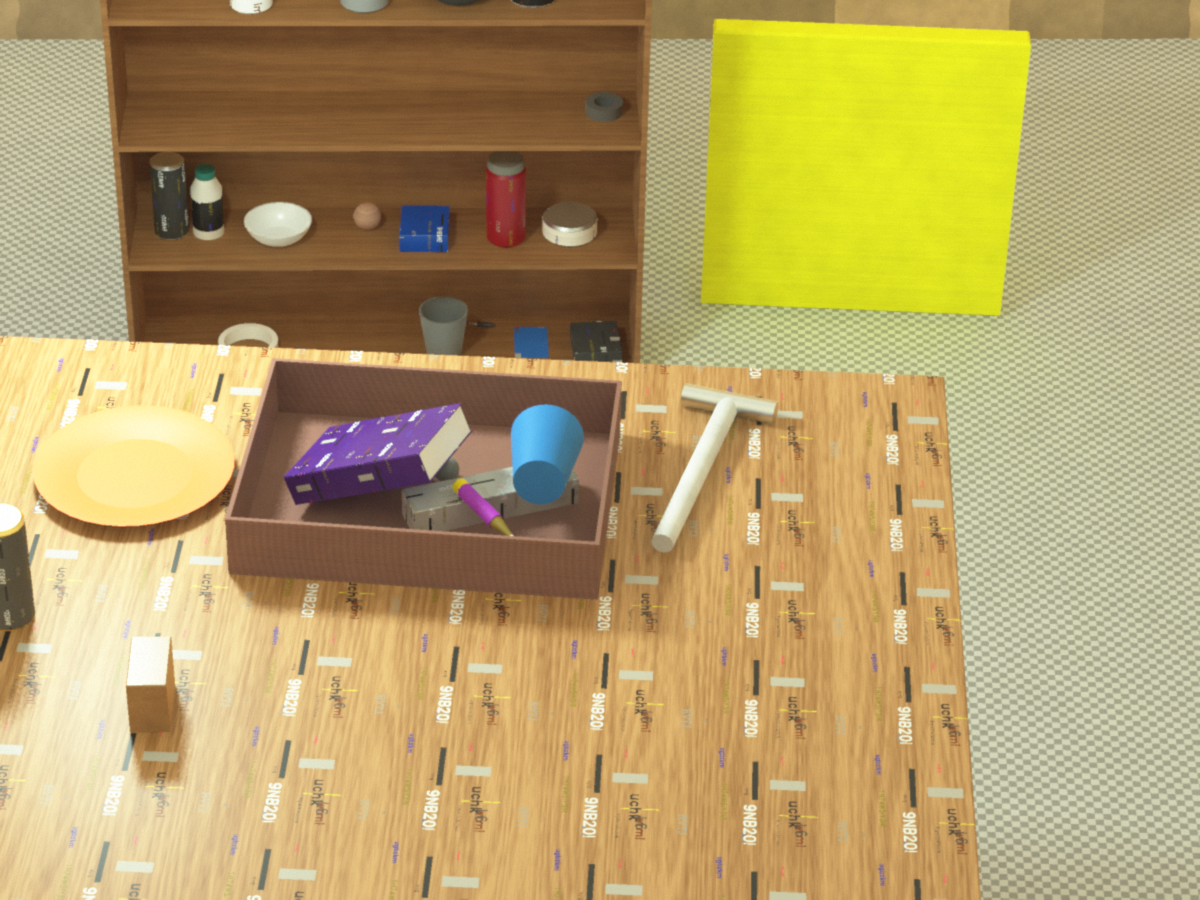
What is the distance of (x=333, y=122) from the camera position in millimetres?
4802

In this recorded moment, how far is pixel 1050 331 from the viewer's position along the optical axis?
516.2cm

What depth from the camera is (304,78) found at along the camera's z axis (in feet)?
15.952

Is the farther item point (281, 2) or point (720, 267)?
point (720, 267)

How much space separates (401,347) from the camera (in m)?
5.074

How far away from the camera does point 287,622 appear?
132.06 inches

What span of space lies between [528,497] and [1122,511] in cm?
160.7

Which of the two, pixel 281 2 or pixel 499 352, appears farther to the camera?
pixel 499 352

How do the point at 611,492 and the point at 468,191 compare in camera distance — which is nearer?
the point at 611,492

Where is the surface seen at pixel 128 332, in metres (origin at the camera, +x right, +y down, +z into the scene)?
(-0.734, -0.183, 4.936)

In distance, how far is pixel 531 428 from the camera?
3448 mm

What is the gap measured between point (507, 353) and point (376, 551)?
170.8 cm

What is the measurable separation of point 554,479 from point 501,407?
0.230 meters

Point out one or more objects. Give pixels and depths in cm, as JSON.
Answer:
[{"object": "plate", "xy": [133, 465], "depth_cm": 356.2}, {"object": "cup", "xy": [544, 452], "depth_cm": 341.3}]

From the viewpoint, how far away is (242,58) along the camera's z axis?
483.7cm

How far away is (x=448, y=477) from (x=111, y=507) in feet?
1.225

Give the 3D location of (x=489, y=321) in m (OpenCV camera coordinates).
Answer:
(-0.179, -0.208, 5.137)

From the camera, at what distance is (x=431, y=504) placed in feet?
11.353
